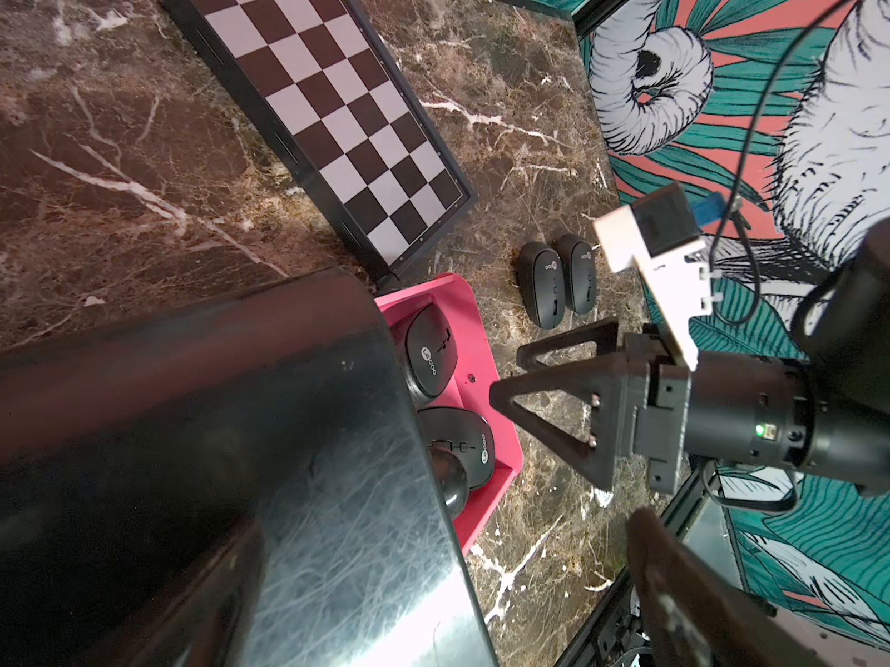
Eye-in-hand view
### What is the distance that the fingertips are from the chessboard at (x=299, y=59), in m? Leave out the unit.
0.316

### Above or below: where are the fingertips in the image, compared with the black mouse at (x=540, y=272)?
below

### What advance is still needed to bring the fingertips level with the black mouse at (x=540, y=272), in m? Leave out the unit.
0.338

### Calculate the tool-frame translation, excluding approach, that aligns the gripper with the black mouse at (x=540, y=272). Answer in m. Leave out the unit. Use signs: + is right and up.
0.109, -0.053

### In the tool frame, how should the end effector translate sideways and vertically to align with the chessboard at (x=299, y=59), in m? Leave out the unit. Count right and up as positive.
-0.107, 0.127

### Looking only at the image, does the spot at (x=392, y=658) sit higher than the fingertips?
no

